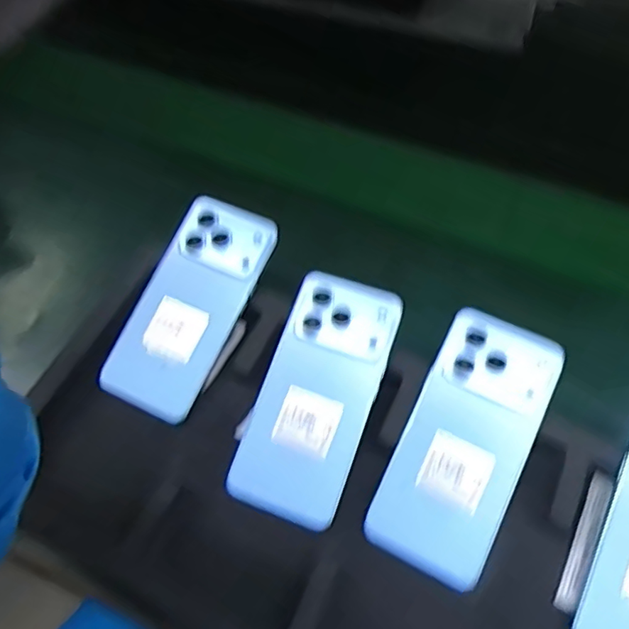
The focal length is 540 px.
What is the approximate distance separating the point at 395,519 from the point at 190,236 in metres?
0.252

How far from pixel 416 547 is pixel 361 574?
0.133 feet

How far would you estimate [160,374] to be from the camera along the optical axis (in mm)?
385

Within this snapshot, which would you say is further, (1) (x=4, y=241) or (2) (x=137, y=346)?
(1) (x=4, y=241)

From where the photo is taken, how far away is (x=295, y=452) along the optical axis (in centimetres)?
36.0

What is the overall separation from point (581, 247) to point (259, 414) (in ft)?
1.279

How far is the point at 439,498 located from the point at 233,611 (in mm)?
213

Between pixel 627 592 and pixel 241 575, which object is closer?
pixel 627 592

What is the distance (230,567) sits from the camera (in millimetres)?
411

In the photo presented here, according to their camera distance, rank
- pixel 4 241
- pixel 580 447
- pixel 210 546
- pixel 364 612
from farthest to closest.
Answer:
pixel 4 241 → pixel 210 546 → pixel 580 447 → pixel 364 612

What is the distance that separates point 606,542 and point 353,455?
0.524ft

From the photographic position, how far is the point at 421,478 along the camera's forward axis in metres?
0.349

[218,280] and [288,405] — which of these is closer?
[288,405]

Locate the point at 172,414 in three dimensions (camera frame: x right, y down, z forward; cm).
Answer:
(-9.9, 7.0, 37.7)

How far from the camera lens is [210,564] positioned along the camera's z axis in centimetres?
39.8

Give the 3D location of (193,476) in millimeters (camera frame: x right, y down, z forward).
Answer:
(-81, 108, 361)

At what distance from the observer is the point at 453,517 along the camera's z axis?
13.32 inches

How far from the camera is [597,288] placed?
551 millimetres

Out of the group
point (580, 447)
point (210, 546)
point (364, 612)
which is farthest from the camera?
point (210, 546)

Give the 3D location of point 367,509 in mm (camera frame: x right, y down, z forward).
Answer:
(34, 125, 348)

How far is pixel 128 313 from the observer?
0.405 m

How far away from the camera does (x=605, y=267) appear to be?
0.551 meters

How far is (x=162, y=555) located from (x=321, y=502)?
0.115m
